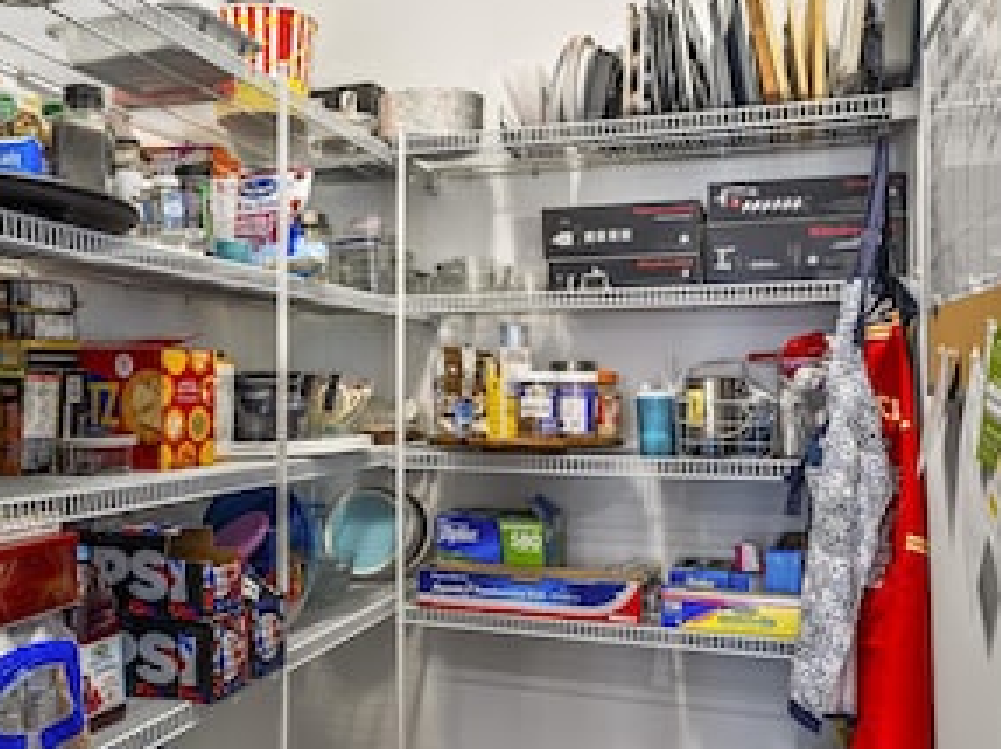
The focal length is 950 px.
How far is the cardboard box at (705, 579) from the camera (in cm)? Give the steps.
Endpoints: (665, 574), (758, 583)
Actual size ≈ 21.2 cm
Size in the image = √((758 - 665)² + (583 - 574)²) = 93 px
Distance = focal length · actual size / size in the image = 950 · 21.2 / 93 = 216.6 cm
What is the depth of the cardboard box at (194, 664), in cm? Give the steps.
Endpoints: (126, 659), (249, 659)
Actual size ≈ 20.9 cm
Size in the image = 249 - 126 = 123 px
Distance = focal length · actual size / size in the image = 950 · 20.9 / 123 = 161.4 cm
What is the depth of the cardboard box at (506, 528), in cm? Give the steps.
Endpoints: (431, 542), (565, 529)
Actual size ≈ 34.1 cm
Size in the image = √((565 - 431)² + (542 - 529)²) = 135 px
Distance = focal length · actual size / size in the image = 950 · 34.1 / 135 = 240.0 cm
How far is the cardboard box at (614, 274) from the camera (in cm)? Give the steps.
Endpoints: (546, 274), (701, 269)
Actual size ≈ 36.4 cm
Size in the image = √((701 - 546)² + (274 - 269)²) = 155 px
Distance = focal length · actual size / size in the image = 950 · 36.4 / 155 = 223.1 cm
